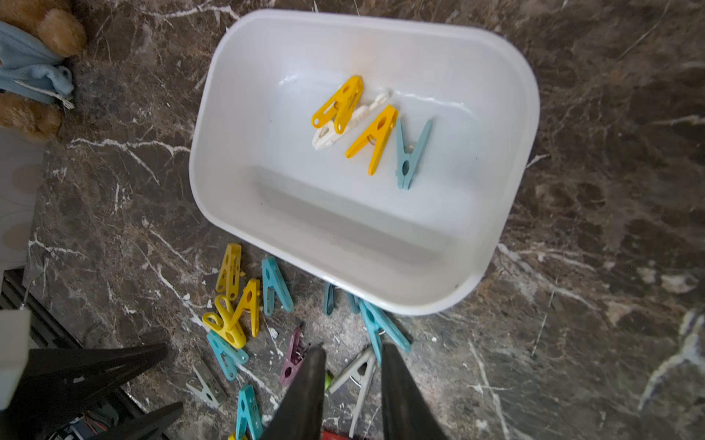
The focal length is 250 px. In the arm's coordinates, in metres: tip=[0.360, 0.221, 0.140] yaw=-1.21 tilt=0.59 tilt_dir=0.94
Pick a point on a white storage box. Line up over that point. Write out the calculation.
White storage box: at (228, 114)
Spot straight below the gripper: (387, 307)
Error right in the picture: about -0.153 m
Error up in the picture: about 0.143 m
Picture right, in the arm's axes = (cos(yaw), sin(yaw)) = (cos(-1.21), sin(-1.21)) = (0.353, -0.936)
Picture up, in the arm's axes = (-sin(yaw), cos(yaw)) = (0.936, 0.353)
Move = error right * picture right + error up * picture up = -0.153 * (0.353, -0.936) + 0.143 * (0.936, 0.353) = (0.080, 0.194) m
Goal = tip + move = (0.360, 0.221) + (0.080, 0.194) = (0.440, 0.415) m
Distance to move = sqrt(0.080^2 + 0.194^2) = 0.210 m
Already lined up (within 0.02 m)? 0.210 >= 0.02, so no
